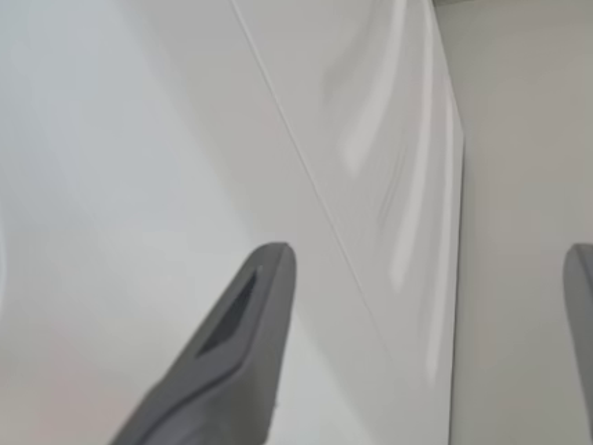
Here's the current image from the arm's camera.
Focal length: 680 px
Any idea how far the surface at (513, 112) is from the surface at (60, 369)?
Answer:
It's about 55.1cm.
Is the separation between the surface at (513, 112) and the camera under 30cm?
Answer:
No
Depth of the surface at (46, 89) from the viewer?
Answer:
Roughly 20.8cm.
What depth does the camera see the surface at (271, 6) at?
Answer:
Approximately 25.8cm.
Is the surface at (60, 369) nearer to the camera than the surface at (445, 28), or the other way round?
Answer:
The surface at (60, 369), I think.
